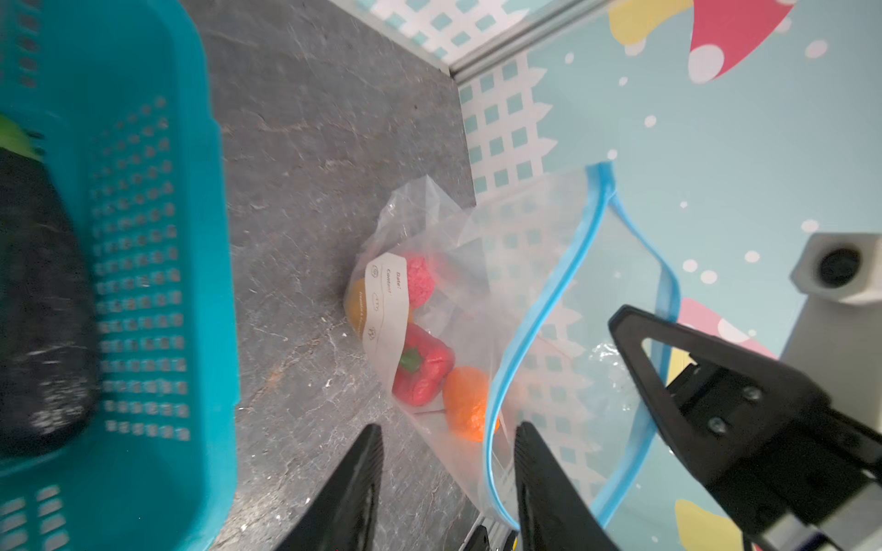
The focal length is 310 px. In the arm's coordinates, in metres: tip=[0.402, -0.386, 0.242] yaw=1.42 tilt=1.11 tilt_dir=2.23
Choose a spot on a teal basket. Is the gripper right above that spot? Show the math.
Teal basket: at (102, 77)
Spot straight below the gripper: (185, 389)
Offset right in the picture: about -0.077 m
Offset up in the picture: about 0.161 m
Picture right, in the arm's axes = (cos(yaw), sin(yaw)) = (cos(1.42), sin(1.42)) = (0.150, 0.989)
Picture up, in the arm's axes = (-sin(yaw), cos(yaw)) = (-0.989, 0.150)
Move = offset right * picture right + offset up * picture up = -0.077 * (0.150, 0.989) + 0.161 * (-0.989, 0.150) = (-0.171, -0.052) m
Goal = tip + move = (0.402, -0.386) + (-0.171, -0.052) = (0.231, -0.438) m
Length of the move = sqrt((-0.171)^2 + (-0.052)^2) = 0.179 m
Lined up (within 0.02 m)? 0.179 >= 0.02, so no
